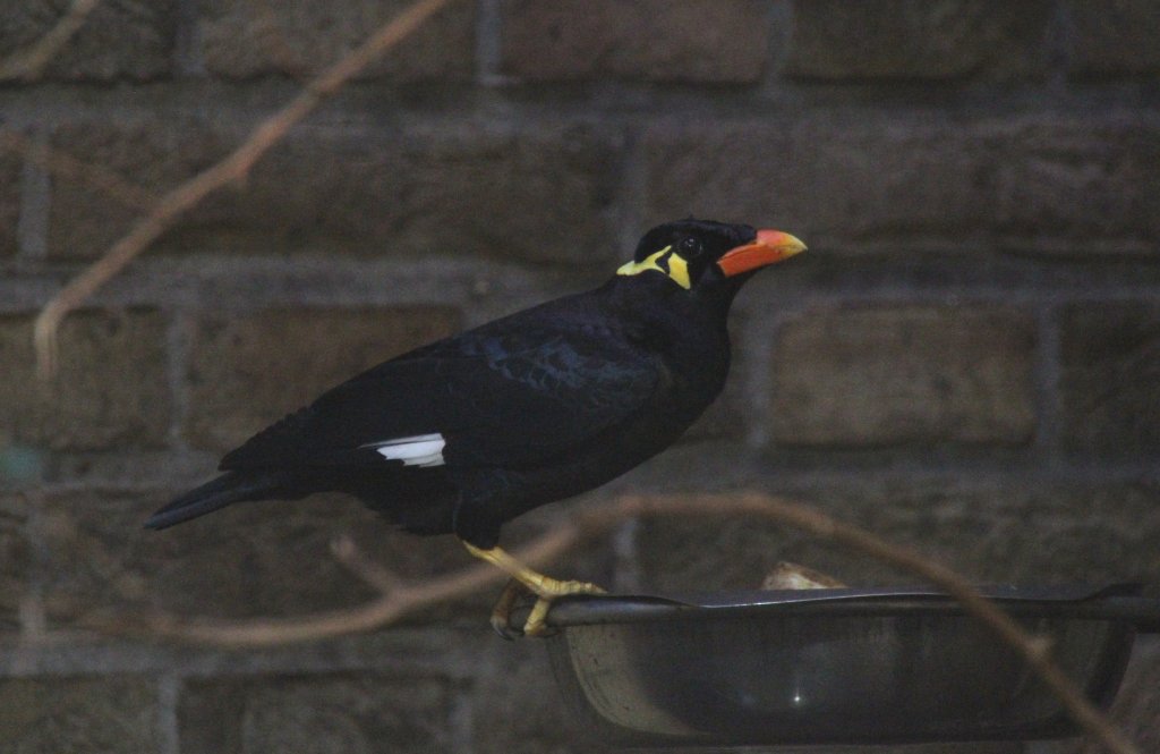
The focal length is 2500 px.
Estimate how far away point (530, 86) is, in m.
0.994
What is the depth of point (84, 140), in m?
0.983
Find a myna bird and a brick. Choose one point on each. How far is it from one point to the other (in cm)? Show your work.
Myna bird: pixel (517, 406), depth ~ 91.2 cm
Brick: pixel (359, 194), depth ~ 98.9 cm
Offset in the image plane ~ 10.4 cm
Depth offset = 98.9 - 91.2 = 7.7 cm
Straight-line distance = sqrt(offset in the image plane**2 + depth offset**2) = sqrt(10.4**2 + 7.7**2) = 12.9 cm
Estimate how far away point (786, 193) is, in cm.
99.2
